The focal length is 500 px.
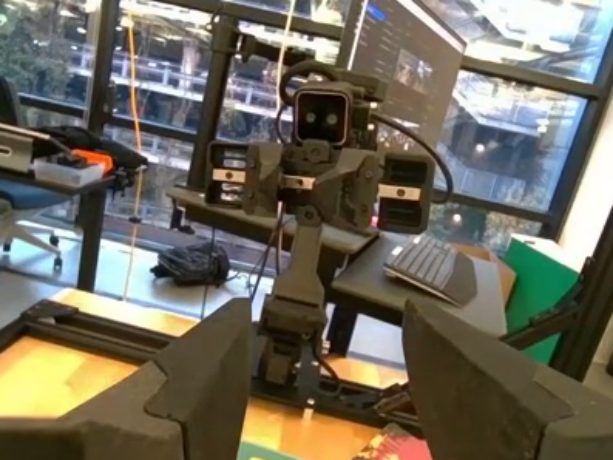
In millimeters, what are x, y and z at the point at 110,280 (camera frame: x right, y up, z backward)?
(-1151, -293, -2858)

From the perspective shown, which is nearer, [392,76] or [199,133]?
[392,76]

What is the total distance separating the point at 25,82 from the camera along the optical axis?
11.035ft

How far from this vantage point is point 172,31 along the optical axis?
3.305 metres

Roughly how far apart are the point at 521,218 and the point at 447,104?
2.387m

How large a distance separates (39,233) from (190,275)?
104.1 cm

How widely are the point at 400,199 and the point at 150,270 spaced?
291.2 centimetres

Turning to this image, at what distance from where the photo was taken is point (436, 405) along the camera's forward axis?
86 mm

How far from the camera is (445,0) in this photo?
3.225 metres

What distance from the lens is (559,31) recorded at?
324.0 centimetres

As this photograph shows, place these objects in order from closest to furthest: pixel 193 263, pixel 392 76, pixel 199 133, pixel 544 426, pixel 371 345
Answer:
1. pixel 544 426
2. pixel 392 76
3. pixel 199 133
4. pixel 371 345
5. pixel 193 263

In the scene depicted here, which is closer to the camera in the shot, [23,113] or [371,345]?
[371,345]

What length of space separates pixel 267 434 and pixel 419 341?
0.568 metres

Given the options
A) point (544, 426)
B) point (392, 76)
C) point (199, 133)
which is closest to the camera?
point (544, 426)

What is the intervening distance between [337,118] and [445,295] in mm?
677

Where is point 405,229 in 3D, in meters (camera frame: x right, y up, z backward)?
(0.082, 0.001, -0.424)

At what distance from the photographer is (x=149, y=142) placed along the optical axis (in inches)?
134.95

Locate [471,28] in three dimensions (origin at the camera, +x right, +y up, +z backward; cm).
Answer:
(104.9, 128.8, -325.2)

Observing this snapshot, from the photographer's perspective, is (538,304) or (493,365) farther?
(538,304)

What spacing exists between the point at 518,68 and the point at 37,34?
10.502ft

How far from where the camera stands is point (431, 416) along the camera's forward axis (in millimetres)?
88

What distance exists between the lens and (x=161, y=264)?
3.057 m

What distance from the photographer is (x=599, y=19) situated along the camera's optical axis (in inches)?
126.66
